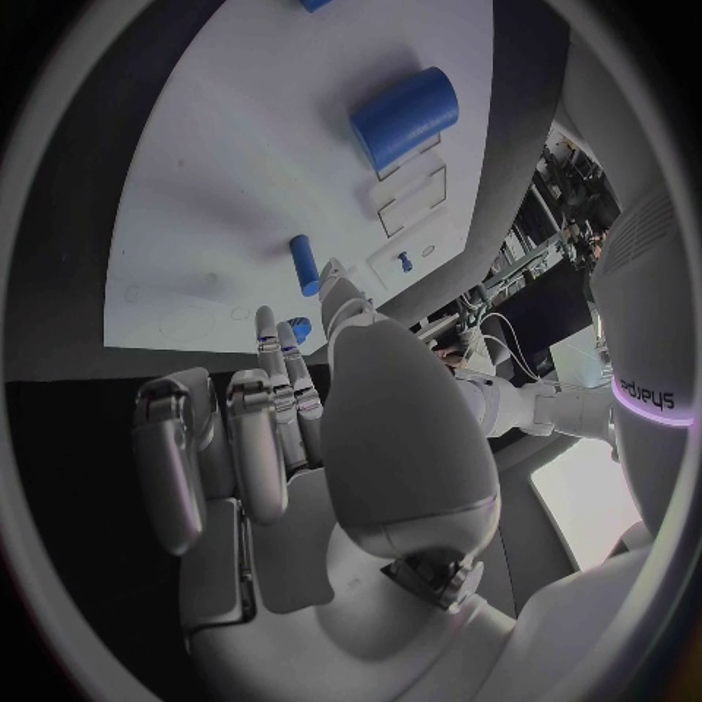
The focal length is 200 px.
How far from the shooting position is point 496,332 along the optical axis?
117.3 centimetres

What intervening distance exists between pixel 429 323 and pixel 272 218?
1647 mm

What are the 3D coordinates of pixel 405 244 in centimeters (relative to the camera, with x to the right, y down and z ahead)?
(7.5, -10.5, 22.4)

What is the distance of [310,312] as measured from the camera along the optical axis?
0.908 feet

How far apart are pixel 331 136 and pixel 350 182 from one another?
3.8 centimetres

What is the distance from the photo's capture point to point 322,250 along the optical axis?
180mm

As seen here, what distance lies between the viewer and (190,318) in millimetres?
158

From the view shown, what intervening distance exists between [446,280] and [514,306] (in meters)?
1.089

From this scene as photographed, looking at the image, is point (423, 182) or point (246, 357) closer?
point (423, 182)

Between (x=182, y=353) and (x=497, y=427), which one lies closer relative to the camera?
(x=182, y=353)

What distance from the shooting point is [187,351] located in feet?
0.677

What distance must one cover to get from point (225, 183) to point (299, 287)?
0.129m

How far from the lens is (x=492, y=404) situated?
0.977 ft

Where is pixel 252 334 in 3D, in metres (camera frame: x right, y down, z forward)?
(-0.127, -0.018, 0.248)

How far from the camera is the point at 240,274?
0.149m

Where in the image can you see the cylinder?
[402,119]

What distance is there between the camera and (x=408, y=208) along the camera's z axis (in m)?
0.153
